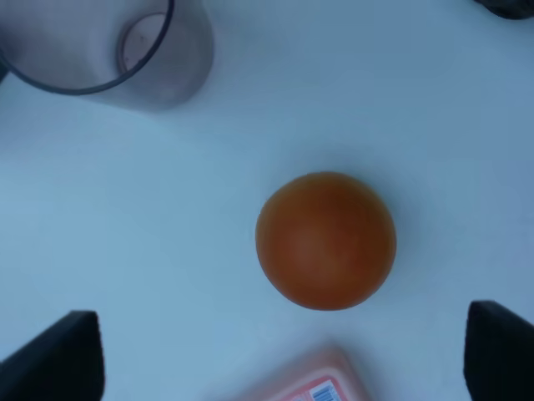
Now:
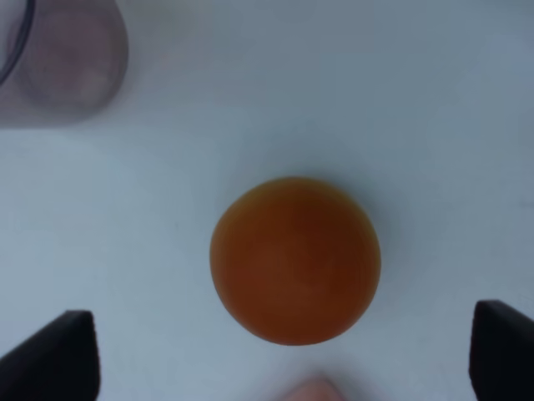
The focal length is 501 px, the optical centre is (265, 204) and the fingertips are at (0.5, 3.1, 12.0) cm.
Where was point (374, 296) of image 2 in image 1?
[385, 277]
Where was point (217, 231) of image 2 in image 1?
[264, 211]
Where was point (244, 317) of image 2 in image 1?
[279, 281]
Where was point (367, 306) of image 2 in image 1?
[381, 284]
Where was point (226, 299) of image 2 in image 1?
[266, 266]
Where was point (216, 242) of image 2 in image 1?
[262, 219]
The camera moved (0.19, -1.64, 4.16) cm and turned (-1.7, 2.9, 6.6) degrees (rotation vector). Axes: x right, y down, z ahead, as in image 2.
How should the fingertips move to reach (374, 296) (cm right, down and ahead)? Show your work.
In image 1: (385, 277)
Lens distortion: small
Corrected for the turn = (385, 277) rotated by (1.7, -2.9, -6.6) degrees = (365, 249)
Parallax in y = 249 - 296 = -47 px
Pixels from centre = 249 - 204 = 45 px
Depth = (focal length * move down - pixels from centre * move ahead) / parallax = (501 * (-1.64) - 45 * 4.16) / (-47) = (-821.64 - 187.2) / (-47) = -1008.84 / (-47) = 21.5 cm
Right of the camera = (x - centre x) * depth / focal length = (374 - 265) * 21.5 / 501 = 4.7 cm
Down from the camera = (y - centre y) * depth / focal length = (296 - 204) * 21.5 / 501 = 3.9 cm
From the fingertips = (right, down, depth) - fingertips = (4.7, 3.9, 21.5) - (0.5, 3.1, 12.0) = (4.2, 0.8, 9.5) cm
If I closed now, would that point be between the fingertips? no
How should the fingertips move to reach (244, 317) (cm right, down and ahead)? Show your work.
In image 1: (279, 281)
Lens distortion: small
Corrected for the turn = (279, 281) rotated by (1.7, -2.9, -6.6) degrees = (262, 265)
Parallax in y = 265 - 317 = -52 px
Pixels from centre = 265 - 204 = 61 px
Depth = (focal length * move down - pixels from centre * move ahead) / parallax = (501 * (-1.64) - 61 * 4.16) / (-52) = (-821.64 - 253.76) / (-52) = -1075.4 / (-52) = 20.7 cm
Right of the camera = (x - centre x) * depth / focal length = (244 - 265) * 20.7 / 501 = -0.9 cm
Down from the camera = (y - centre y) * depth / focal length = (317 - 204) * 20.7 / 501 = 4.7 cm
From the fingertips = (right, down, depth) - fingertips = (-0.9, 4.7, 20.7) - (0.5, 3.1, 12.0) = (-1.4, 1.6, 8.7) cm
If I closed now, would that point be between the fingertips? no
